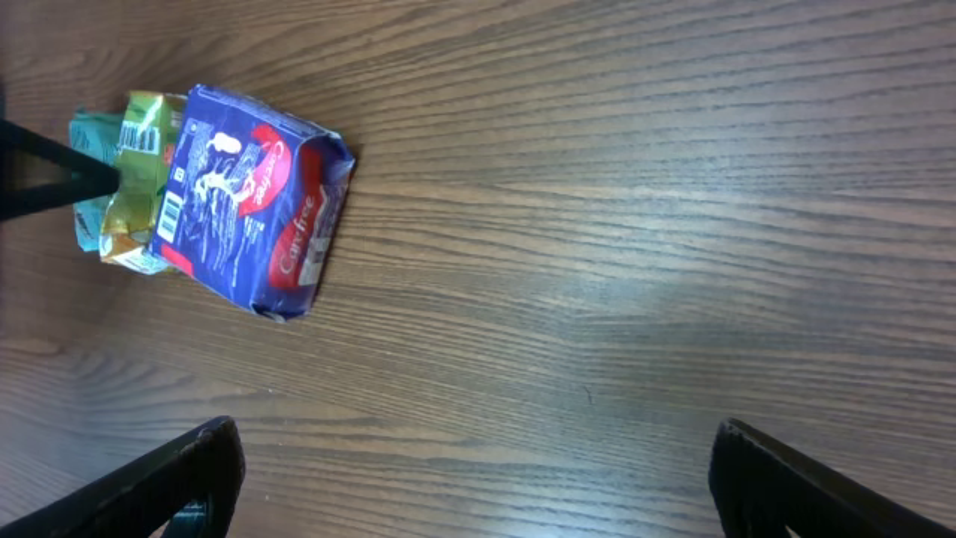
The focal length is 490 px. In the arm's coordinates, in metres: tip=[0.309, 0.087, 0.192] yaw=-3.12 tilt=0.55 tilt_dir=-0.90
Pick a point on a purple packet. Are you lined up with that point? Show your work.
Purple packet: pixel (260, 171)
Spot straight below the gripper: (594, 328)
Offset right in the picture ~ -0.197 m
Offset up in the picture ~ 0.093 m
Picture right, in the arm's axes = (cos(yaw), sin(yaw)) = (cos(-3.12), sin(-3.12)) = (-1.000, -0.022)
Picture up, in the arm's axes = (-sin(yaw), cos(yaw)) = (0.022, -1.000)
Move = offset right * picture right + offset up * picture up = -0.197 * (-1.000, -0.022) + 0.093 * (0.022, -1.000) = (0.199, -0.089) m
Target = tip + move = (0.309, 0.087) + (0.199, -0.089) = (0.508, -0.002) m
Distance to move = sqrt(0.199**2 + (-0.089)**2) = 0.218 m
Lined up (within 0.02 m)? 0.218 >= 0.02, so no
